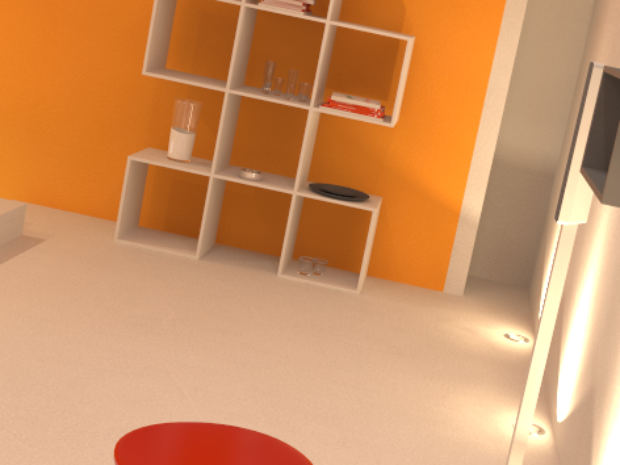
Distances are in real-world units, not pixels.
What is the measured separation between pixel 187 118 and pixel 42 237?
85 cm

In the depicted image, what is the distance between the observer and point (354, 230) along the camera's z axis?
19.1 feet

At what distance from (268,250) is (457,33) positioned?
56.3 inches

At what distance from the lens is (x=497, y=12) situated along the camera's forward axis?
551 cm

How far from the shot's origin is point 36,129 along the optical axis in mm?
5937

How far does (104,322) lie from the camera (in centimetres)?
439

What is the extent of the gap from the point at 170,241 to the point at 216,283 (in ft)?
2.03

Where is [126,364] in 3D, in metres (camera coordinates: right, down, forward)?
(-0.61, 0.44, 4.00)

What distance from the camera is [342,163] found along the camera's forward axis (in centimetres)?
575

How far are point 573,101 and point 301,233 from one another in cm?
152

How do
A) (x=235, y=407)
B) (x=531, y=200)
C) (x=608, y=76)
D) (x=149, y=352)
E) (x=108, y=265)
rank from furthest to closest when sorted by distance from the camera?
(x=531, y=200), (x=108, y=265), (x=149, y=352), (x=235, y=407), (x=608, y=76)

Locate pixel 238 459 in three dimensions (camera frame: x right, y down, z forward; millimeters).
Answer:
(-137, 438, 2297)

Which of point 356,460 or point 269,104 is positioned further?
point 269,104

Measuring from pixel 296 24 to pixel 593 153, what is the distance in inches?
122

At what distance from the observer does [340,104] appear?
5.31 m

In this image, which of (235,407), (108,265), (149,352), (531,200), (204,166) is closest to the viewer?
(235,407)

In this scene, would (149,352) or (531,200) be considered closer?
(149,352)

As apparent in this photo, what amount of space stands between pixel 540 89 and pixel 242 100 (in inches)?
61.9

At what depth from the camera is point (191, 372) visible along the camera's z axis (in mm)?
4038

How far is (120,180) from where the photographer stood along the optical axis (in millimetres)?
5927

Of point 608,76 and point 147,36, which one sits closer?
point 608,76

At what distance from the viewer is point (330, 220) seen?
5.81 metres

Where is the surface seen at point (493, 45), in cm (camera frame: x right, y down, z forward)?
(88, -90, 555)
